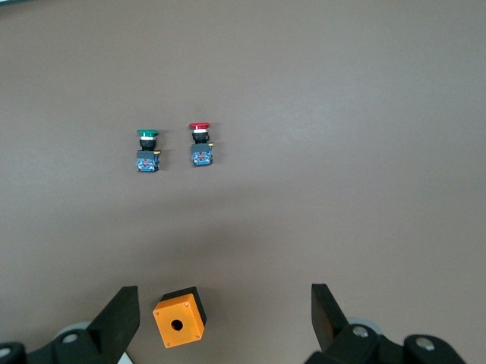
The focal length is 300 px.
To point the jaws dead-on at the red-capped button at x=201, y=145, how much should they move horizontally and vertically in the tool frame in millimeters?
left: 65; up: 85
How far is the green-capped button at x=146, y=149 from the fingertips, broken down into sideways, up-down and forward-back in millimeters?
left: 167; up: 77; forward: 395
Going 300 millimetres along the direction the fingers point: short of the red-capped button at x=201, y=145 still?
Yep
